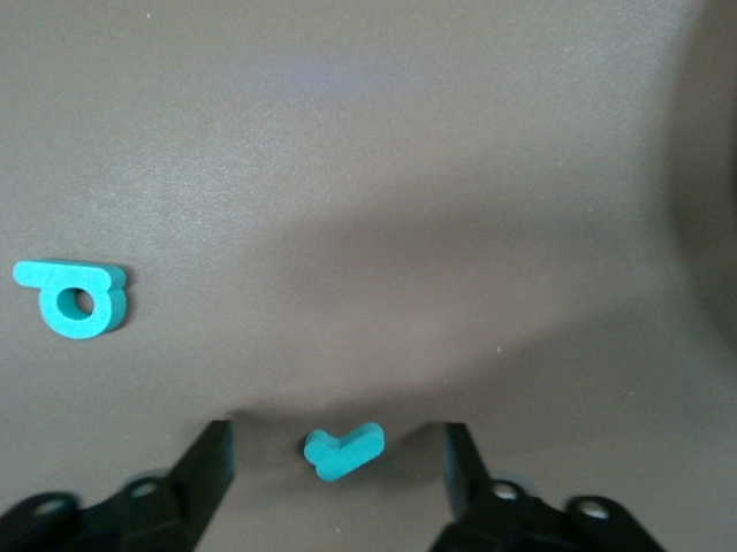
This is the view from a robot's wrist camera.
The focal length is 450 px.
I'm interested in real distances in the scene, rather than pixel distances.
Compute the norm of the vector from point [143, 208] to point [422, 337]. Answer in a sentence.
Point [143, 208] and point [422, 337] sit about 10.2 cm from each other.
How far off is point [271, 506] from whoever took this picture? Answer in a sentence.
In camera coordinates, point [271, 506] has a depth of 15.9 cm.
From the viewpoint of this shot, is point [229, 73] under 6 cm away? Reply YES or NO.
NO
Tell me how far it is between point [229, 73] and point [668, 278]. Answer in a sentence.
Going straight from point [229, 73] to point [668, 278] covers 15.7 cm.
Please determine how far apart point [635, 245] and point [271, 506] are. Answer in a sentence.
The distance from point [635, 245] to point [271, 506] is 15.4 cm.
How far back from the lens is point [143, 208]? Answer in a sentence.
From the viewpoint of this photo, point [143, 208] is 14.6 cm away.
